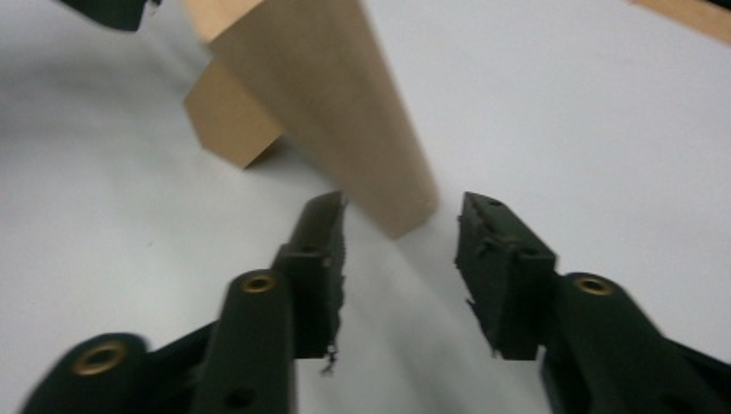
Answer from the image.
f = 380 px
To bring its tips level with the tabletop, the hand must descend 5.0 centimetres.
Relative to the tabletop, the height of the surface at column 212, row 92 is 3.5 centimetres.
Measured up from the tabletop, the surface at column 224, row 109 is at 3.0 centimetres.
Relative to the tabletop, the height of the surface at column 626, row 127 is 0.0 centimetres.
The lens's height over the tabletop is 14.7 centimetres.
